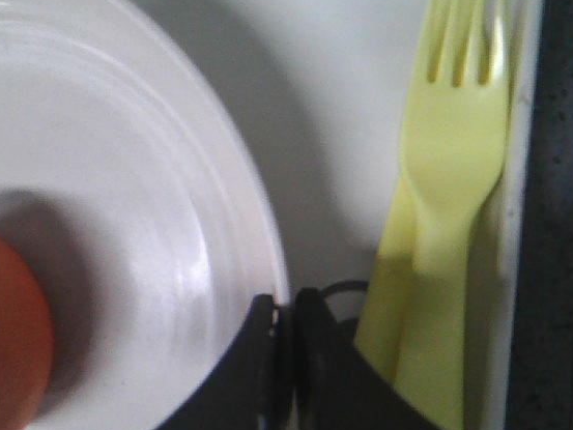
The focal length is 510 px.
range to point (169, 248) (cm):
15.3
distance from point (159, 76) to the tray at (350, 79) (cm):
5.5
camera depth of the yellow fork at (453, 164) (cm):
12.9
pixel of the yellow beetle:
no yellow beetle visible
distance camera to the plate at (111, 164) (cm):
15.4
